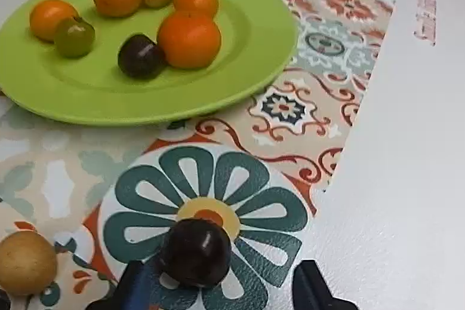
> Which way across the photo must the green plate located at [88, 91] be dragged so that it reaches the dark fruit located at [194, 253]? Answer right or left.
Right
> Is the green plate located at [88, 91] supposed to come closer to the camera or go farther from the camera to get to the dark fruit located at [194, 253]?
Closer
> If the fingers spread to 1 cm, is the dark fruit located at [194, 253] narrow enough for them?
No
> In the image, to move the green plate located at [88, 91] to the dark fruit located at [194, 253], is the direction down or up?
Down
